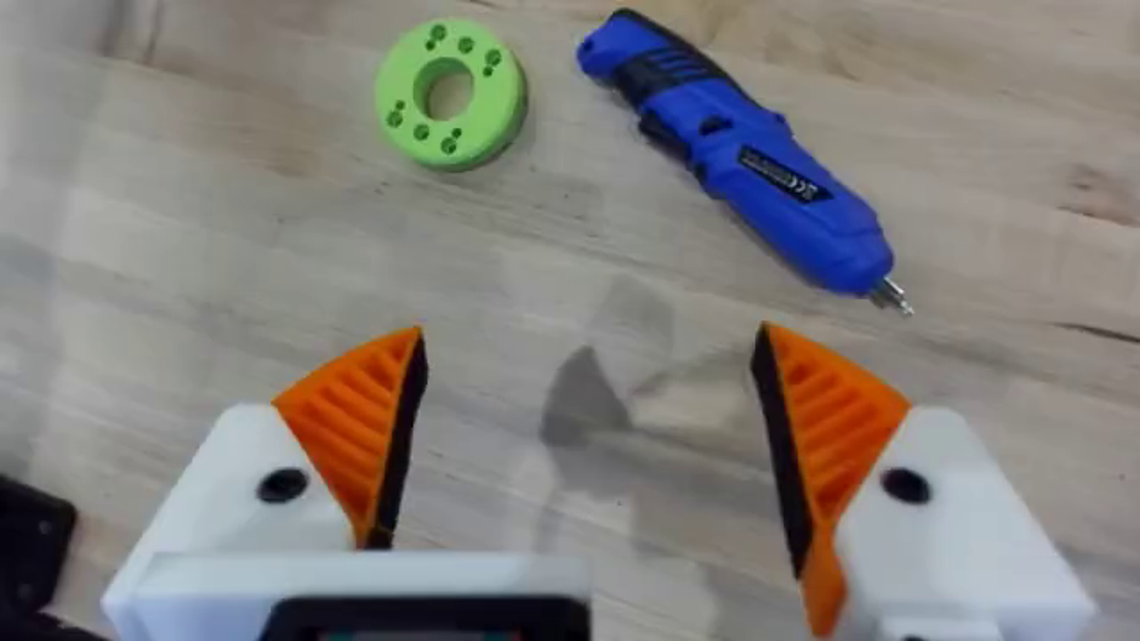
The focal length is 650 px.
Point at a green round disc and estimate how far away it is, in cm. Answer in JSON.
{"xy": [446, 47], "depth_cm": 38.5}
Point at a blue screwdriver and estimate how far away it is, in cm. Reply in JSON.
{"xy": [706, 123], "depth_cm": 34.0}
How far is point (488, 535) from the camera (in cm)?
38.2
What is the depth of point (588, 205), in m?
0.386
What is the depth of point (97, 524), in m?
0.423
